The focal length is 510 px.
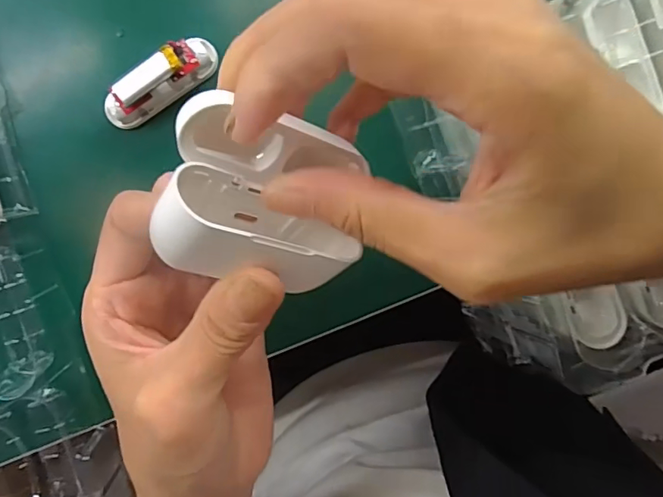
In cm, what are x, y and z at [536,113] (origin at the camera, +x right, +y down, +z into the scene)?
(4.2, -2.9, 11.1)

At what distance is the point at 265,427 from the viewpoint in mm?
216

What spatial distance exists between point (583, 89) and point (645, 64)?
17.3cm

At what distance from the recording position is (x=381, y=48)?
10.5 centimetres

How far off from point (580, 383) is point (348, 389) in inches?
7.20

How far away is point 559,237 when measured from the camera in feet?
0.428

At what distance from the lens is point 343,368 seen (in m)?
0.400

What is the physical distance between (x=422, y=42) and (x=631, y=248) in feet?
0.247

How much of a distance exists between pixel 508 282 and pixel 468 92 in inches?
2.00

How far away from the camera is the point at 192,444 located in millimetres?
163

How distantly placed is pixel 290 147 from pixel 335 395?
267 millimetres

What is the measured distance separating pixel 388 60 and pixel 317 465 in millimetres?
296

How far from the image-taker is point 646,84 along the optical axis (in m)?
0.250

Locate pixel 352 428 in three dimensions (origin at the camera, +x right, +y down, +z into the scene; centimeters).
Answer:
(1.0, 11.6, 35.5)

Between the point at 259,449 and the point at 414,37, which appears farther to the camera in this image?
the point at 259,449

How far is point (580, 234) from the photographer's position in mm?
131

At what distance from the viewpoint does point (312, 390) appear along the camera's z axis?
390 mm

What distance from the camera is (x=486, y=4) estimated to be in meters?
0.109

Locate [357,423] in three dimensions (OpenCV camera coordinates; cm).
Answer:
(1.3, 11.3, 35.8)
